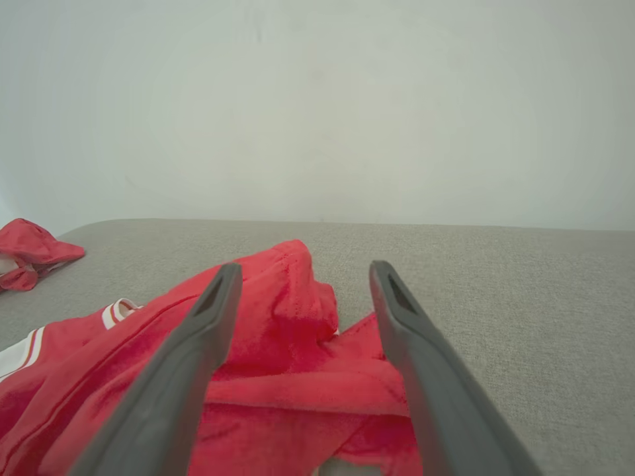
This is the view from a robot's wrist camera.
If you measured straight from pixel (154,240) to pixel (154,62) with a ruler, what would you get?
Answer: 36.2 centimetres
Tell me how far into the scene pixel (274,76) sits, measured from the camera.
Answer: 53.7 centimetres
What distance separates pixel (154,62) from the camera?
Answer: 60.0 centimetres
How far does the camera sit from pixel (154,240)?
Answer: 44.6 centimetres
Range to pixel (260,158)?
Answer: 60.8 centimetres
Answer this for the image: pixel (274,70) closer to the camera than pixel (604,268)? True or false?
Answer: False
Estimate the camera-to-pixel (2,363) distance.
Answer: 25.7 centimetres
